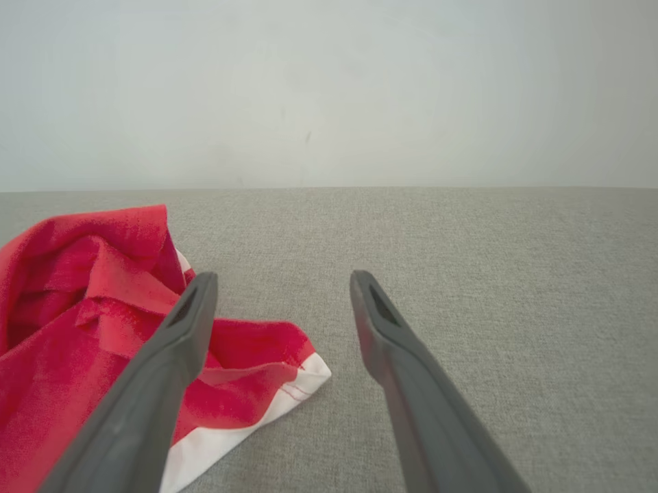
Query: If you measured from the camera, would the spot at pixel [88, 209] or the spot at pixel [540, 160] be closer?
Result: the spot at pixel [88, 209]
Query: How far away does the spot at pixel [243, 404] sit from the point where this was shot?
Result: 14 cm
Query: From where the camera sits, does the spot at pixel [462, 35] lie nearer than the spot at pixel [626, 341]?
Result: no
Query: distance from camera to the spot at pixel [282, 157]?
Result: 48 cm
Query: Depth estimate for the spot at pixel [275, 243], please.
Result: 26 cm
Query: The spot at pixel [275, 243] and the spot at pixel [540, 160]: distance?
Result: 38 cm
